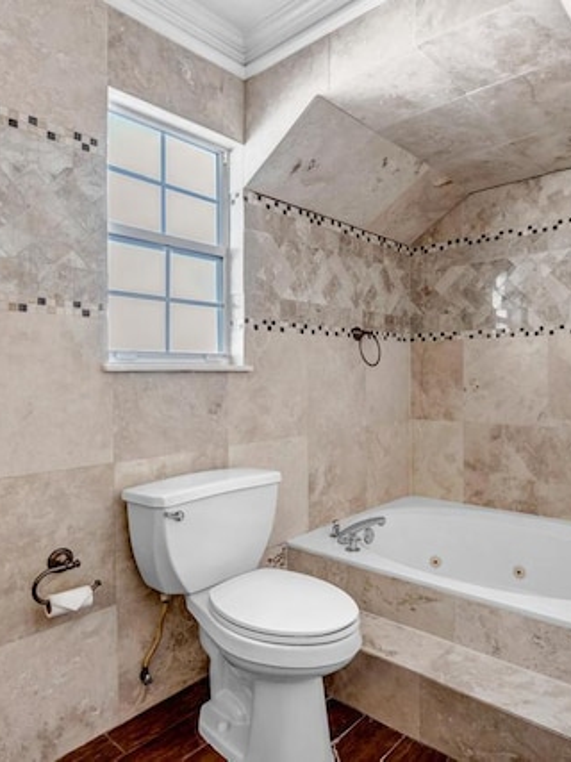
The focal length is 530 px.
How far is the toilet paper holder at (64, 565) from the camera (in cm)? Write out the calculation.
Edges: (46, 557), (91, 602)
Actual span ≈ 20.1 cm
Span in pixels = √((91 − 46)² + (602 − 557)²) = 64 px
Depth = focal length × actual span / span in pixels = 530 × 20.1 / 64 = 166.5 cm
